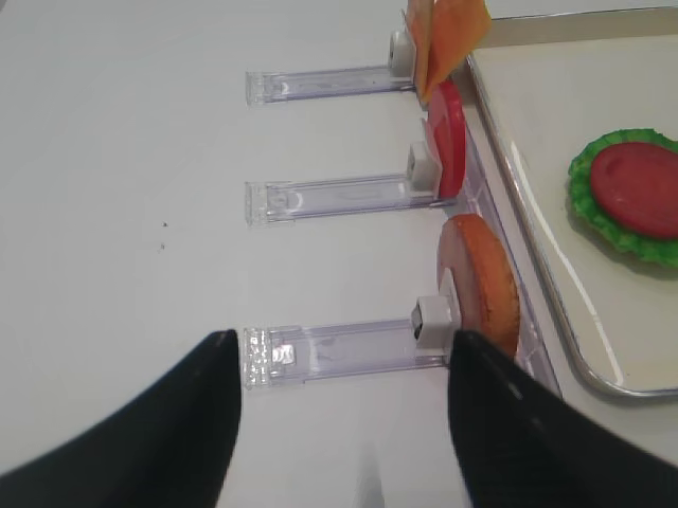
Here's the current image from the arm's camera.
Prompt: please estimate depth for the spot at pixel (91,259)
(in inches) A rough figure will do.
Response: It's 15 inches away.

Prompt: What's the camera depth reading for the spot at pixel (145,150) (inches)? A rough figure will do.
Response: Roughly 17 inches from the viewpoint.

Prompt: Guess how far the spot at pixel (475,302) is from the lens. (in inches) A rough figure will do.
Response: Roughly 10 inches from the viewpoint.

